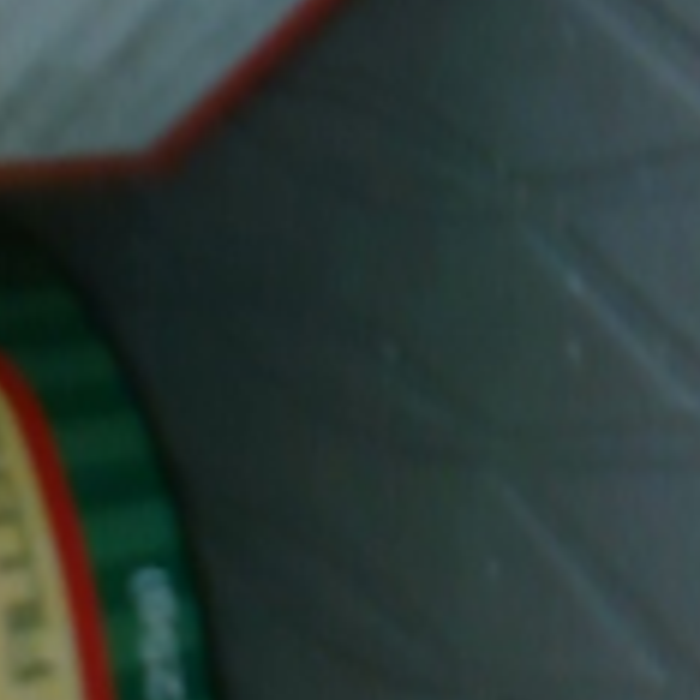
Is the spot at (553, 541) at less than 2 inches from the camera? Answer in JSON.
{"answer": false}
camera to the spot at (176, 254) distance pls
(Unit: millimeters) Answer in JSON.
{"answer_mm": 103}
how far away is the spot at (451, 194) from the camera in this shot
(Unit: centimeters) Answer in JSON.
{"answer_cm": 8.7}
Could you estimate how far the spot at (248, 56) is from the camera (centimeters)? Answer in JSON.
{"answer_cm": 9.3}
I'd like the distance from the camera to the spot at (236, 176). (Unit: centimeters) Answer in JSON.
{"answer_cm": 9.9}
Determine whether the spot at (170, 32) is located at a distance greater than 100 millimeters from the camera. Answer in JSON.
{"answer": false}
